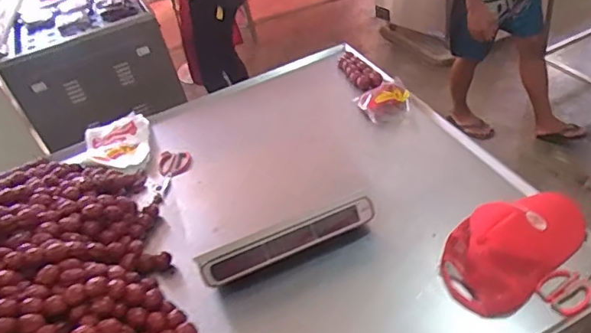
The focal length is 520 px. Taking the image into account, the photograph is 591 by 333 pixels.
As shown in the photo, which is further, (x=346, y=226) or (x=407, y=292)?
(x=346, y=226)

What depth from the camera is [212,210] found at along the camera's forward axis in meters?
1.288

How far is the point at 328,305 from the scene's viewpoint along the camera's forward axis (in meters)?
1.007

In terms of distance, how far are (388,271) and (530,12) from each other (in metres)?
1.865

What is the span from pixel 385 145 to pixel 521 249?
57.3 cm

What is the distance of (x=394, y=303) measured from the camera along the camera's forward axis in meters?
0.977

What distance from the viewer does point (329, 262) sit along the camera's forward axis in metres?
1.059

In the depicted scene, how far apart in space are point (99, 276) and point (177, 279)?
0.669 ft

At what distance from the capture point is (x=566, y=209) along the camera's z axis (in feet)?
3.225

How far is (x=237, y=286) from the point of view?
1046 mm

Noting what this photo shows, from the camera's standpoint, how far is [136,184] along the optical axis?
1497 millimetres

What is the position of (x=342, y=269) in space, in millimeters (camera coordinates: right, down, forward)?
(96, 207, 1045)

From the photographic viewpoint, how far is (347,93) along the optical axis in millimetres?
1669

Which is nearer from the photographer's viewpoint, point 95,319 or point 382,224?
point 95,319

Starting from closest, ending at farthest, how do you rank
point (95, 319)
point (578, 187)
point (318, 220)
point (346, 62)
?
1. point (95, 319)
2. point (318, 220)
3. point (346, 62)
4. point (578, 187)

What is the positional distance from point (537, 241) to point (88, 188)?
3.569 feet

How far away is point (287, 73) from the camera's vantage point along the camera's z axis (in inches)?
73.55

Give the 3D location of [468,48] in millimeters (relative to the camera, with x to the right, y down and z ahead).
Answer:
(812, -553, 2405)

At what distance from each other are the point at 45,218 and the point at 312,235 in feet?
1.821

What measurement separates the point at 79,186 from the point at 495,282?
104.7 cm

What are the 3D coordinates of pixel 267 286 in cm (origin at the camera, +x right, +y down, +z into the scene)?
(-5.4, 24.2, 105.1)

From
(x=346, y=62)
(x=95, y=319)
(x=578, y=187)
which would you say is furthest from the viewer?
(x=578, y=187)

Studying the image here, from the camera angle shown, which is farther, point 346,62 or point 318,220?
point 346,62
